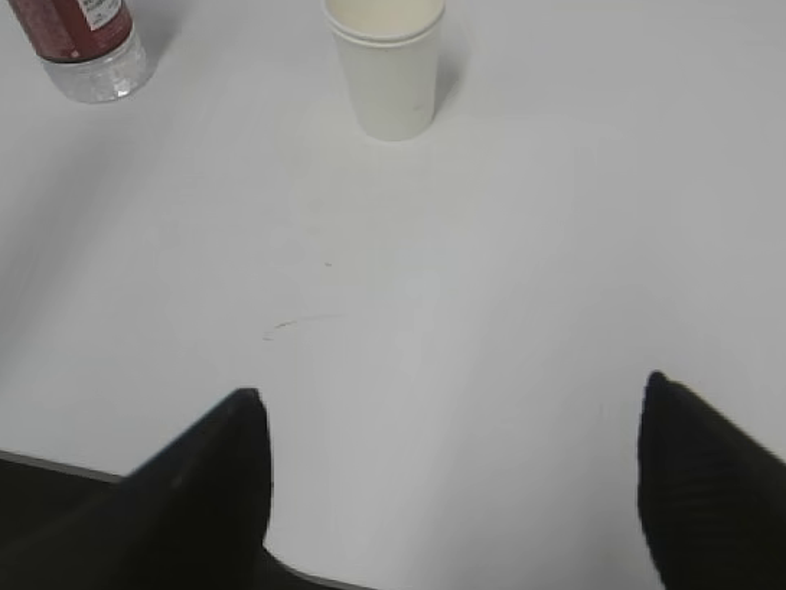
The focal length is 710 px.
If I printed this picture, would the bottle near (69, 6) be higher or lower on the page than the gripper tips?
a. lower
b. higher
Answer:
b. higher
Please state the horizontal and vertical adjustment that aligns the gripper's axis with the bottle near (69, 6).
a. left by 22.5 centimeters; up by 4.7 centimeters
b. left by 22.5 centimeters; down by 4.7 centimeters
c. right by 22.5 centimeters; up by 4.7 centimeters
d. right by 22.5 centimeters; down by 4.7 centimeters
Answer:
a. left by 22.5 centimeters; up by 4.7 centimeters
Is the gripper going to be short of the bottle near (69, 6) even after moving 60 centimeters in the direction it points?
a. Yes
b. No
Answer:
b. No
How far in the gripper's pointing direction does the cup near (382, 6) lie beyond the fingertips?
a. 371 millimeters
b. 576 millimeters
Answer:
a. 371 millimeters
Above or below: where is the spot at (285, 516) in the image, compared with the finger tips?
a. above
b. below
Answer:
b. below
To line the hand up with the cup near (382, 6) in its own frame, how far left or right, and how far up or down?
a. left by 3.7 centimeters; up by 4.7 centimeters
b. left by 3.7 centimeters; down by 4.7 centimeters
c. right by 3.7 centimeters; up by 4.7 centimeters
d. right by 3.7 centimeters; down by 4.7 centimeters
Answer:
a. left by 3.7 centimeters; up by 4.7 centimeters
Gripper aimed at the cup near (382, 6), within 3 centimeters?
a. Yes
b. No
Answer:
b. No
